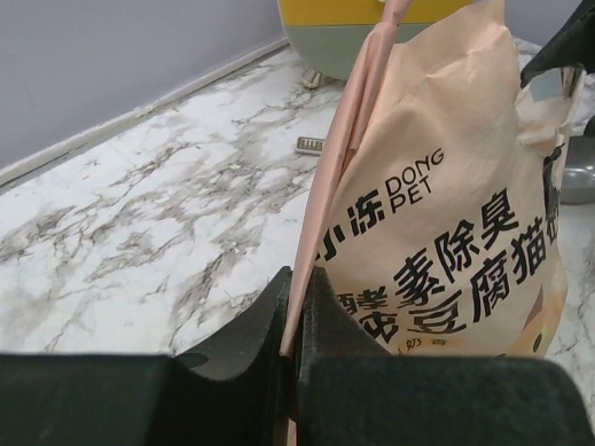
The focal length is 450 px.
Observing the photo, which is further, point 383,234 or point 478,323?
point 478,323

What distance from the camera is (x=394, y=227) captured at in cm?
16.3

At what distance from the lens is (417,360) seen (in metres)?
0.033

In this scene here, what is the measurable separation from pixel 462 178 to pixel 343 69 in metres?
0.435

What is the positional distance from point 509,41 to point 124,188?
0.416 m

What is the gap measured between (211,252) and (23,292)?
0.544ft

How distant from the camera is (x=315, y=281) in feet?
0.414

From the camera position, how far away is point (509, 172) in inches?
7.50

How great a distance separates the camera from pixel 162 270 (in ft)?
1.373

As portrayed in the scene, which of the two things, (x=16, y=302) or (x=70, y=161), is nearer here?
(x=16, y=302)

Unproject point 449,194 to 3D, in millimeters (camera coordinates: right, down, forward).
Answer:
(59, -11, 170)

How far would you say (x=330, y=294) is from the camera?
0.116 metres

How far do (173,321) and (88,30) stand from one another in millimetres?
343

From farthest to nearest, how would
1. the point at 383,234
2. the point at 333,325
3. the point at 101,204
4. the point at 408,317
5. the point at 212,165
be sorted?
the point at 212,165 → the point at 101,204 → the point at 408,317 → the point at 383,234 → the point at 333,325

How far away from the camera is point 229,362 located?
7.4cm

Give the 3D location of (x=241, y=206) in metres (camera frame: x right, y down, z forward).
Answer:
(-0.057, -0.017, 0.467)

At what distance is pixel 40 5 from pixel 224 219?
0.924 feet

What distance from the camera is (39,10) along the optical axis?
1.509 feet

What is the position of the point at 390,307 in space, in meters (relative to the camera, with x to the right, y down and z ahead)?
(0.037, 0.034, 0.176)

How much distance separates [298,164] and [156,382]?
0.482 metres

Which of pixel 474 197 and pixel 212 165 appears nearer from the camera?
pixel 474 197

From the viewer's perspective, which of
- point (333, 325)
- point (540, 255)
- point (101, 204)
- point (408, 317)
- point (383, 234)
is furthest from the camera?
point (101, 204)

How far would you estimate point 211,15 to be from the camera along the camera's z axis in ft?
1.980
